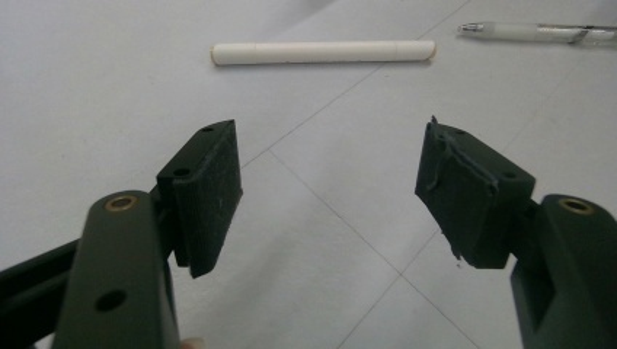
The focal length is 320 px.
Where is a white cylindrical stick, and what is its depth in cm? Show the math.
Location: (348, 51)
Edge pixels: (211, 54), (435, 49)
Size in the image = sqrt((435 - 211)^2 + (54 - 49)^2) = 224 px
True size: about 14.3 cm
Distance = focal length * true size / size in the image = 320 * 14.3 / 224 = 20.4 cm
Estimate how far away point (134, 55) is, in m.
0.203
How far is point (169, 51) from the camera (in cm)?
20.7
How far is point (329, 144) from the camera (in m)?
0.176
